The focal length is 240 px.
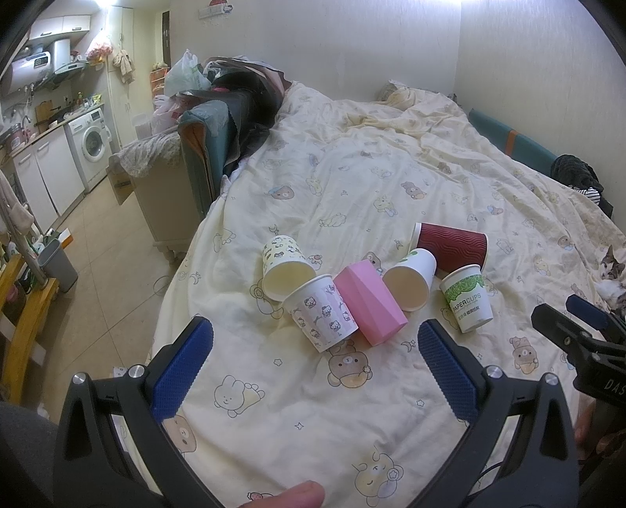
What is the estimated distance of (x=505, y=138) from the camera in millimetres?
940

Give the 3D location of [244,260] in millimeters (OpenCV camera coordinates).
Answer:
(-96, 9, 328)

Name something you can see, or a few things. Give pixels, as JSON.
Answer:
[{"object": "grey sleeve", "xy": [19, 449]}]

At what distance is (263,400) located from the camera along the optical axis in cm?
21.7

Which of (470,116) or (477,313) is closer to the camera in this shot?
(477,313)

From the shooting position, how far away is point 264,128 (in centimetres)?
92.1

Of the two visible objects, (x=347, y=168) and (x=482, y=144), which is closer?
(x=347, y=168)

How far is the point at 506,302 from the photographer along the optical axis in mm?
326

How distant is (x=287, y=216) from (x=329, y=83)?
137.1 cm

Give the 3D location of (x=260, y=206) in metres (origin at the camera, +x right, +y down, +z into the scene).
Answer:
(-0.093, -0.084, 0.415)

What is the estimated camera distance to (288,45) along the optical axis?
108.8 centimetres

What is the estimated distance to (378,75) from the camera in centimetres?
126.2

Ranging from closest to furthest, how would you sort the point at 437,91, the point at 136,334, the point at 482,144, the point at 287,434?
the point at 287,434
the point at 136,334
the point at 482,144
the point at 437,91

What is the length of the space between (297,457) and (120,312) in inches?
42.83

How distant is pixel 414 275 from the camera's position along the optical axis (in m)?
0.29

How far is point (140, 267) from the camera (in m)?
1.00

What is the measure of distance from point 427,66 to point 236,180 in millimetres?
1707

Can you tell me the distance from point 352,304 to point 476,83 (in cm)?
184.6
